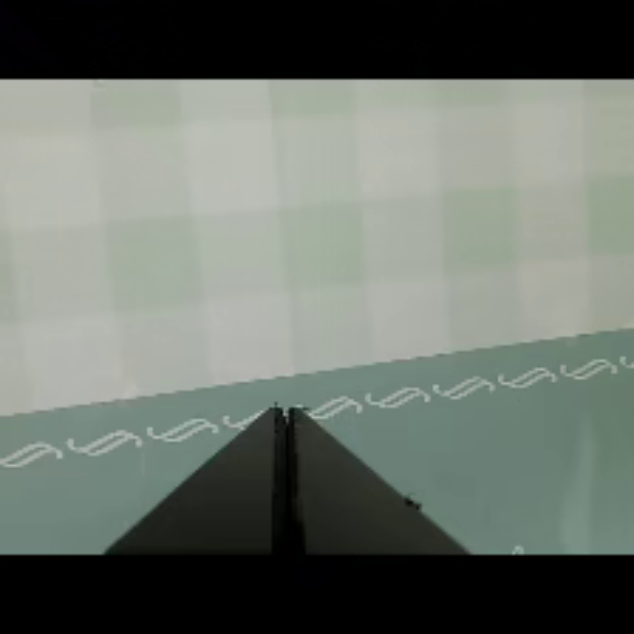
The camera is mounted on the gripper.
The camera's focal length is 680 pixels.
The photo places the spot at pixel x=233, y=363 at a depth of 321 mm.
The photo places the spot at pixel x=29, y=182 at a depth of 291 mm.
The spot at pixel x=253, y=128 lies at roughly 309 mm from the camera.
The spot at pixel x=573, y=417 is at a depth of 363 mm.
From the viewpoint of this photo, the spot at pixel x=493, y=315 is 347 mm away.
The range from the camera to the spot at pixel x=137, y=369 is 312 mm.
